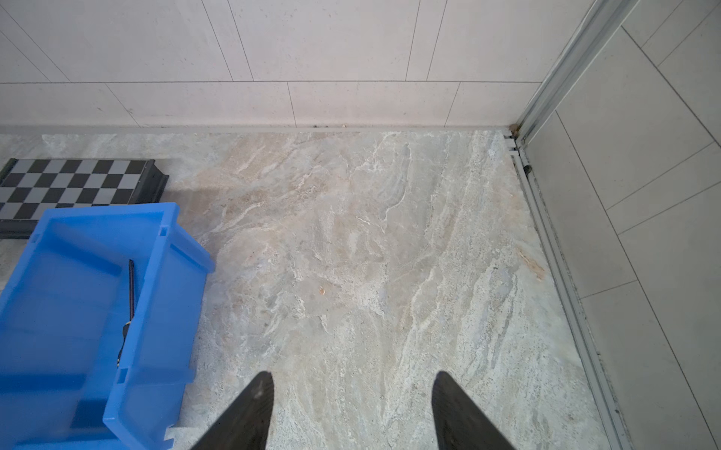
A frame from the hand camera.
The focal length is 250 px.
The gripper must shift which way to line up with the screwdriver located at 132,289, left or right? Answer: left
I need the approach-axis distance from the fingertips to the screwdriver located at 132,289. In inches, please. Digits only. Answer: 8.7
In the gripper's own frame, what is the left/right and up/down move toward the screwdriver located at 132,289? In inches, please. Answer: 12.4 to the left, 5.5 down
